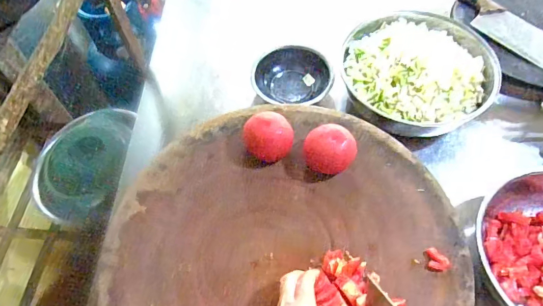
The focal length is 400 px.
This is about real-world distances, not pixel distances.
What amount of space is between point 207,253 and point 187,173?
0.414 feet

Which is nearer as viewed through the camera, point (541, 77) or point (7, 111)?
point (7, 111)

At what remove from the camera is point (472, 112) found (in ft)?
2.074

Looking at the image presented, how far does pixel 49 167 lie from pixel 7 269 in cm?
43.1

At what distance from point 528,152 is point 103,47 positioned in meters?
1.118

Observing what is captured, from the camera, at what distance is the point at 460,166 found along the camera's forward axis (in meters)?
0.760

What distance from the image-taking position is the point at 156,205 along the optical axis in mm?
563

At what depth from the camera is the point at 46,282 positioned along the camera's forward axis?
82.0 centimetres

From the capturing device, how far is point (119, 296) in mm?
496

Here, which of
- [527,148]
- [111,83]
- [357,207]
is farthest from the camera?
[111,83]

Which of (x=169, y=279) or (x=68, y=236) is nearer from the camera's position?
(x=169, y=279)

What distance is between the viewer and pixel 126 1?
1.127 metres

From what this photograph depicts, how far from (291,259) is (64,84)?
94.6 centimetres

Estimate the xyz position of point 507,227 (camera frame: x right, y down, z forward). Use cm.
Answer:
(34.2, 10.8, 57.5)

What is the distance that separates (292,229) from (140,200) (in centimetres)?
21.8

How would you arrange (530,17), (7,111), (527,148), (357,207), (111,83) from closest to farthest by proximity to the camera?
(7,111)
(357,207)
(527,148)
(530,17)
(111,83)

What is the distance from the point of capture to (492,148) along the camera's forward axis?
2.378 ft

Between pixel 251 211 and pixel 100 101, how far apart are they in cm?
87.7

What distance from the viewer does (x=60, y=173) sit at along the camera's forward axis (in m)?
0.828

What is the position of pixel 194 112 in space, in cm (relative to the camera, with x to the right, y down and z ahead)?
(-14.0, -7.4, 72.3)

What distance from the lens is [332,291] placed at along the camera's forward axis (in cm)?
48.4

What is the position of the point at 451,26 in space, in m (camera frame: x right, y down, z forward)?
(0.335, -0.234, 0.738)

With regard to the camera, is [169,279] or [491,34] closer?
[169,279]
